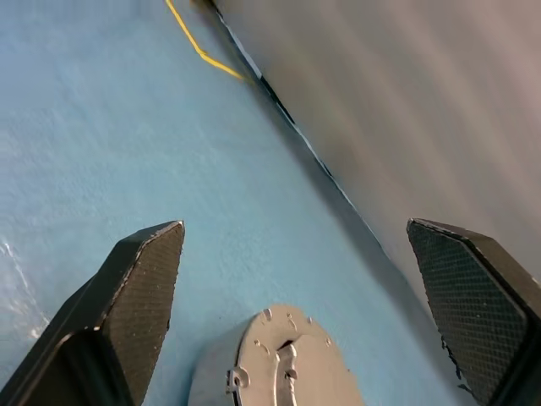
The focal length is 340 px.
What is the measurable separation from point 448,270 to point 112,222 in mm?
209

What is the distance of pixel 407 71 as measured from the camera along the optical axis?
1.640ft

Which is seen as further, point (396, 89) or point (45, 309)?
point (396, 89)

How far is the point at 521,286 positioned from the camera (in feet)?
0.206

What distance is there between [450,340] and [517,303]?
28mm

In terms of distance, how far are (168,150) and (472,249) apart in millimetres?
300

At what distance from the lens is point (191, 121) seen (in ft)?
1.284

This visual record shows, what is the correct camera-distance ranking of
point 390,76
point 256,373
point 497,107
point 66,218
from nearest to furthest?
point 256,373 < point 66,218 < point 497,107 < point 390,76

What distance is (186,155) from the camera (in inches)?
13.66

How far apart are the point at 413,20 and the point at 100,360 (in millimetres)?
558

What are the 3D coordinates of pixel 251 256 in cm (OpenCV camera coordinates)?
(-1.8, 5.1, 33.6)

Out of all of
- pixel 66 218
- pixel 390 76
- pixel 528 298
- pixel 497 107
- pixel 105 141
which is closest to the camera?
pixel 528 298

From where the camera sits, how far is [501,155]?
0.474m

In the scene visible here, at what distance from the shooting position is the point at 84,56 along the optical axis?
1.010ft

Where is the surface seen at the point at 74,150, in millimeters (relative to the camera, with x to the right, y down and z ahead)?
(-138, -39, 236)

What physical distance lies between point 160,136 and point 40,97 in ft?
0.356

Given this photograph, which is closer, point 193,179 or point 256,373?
point 256,373

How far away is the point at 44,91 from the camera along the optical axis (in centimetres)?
24.4

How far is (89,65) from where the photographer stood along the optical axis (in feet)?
1.003

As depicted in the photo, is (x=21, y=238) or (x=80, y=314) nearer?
(x=80, y=314)

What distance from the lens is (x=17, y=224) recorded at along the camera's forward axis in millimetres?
176

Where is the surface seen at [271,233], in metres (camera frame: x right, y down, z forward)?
(0.002, 0.033, 0.389)

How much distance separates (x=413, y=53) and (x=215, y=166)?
343 millimetres
